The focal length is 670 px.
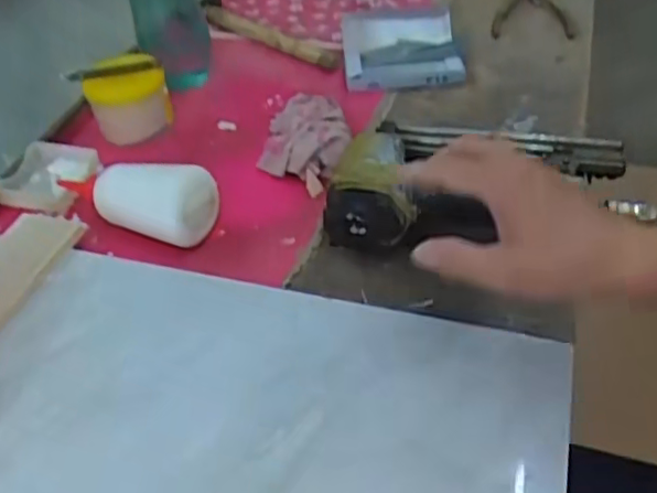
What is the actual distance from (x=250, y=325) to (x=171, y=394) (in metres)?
0.072

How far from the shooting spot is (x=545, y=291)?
1.236 ft

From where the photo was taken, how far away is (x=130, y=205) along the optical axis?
0.548 meters

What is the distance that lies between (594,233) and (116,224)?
0.389 metres

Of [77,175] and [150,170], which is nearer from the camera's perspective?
[150,170]

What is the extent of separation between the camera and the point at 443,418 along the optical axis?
41.5 centimetres

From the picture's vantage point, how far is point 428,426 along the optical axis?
16.19 inches

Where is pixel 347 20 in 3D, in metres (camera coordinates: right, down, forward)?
(0.023, -0.268, 0.798)

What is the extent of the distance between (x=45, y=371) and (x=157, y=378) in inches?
3.05

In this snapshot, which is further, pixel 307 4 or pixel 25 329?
pixel 307 4

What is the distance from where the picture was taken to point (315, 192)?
0.594 metres

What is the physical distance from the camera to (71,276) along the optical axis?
520mm

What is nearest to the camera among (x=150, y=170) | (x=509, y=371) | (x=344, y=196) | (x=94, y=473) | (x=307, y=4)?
(x=94, y=473)

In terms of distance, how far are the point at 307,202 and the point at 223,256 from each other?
0.092 m

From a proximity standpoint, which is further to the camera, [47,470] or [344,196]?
[344,196]

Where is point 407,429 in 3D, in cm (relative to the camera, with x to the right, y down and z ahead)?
(4.8, 11.1, 40.9)

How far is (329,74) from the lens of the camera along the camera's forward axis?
0.733 meters

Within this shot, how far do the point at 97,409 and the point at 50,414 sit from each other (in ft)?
0.096

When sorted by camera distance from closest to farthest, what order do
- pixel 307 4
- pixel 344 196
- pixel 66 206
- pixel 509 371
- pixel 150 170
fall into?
pixel 509 371
pixel 344 196
pixel 150 170
pixel 66 206
pixel 307 4

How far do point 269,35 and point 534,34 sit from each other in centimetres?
30.7

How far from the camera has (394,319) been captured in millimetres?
469

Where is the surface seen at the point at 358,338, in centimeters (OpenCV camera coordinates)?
(2.1, 6.2, 45.9)

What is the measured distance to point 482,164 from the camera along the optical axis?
1.343 feet
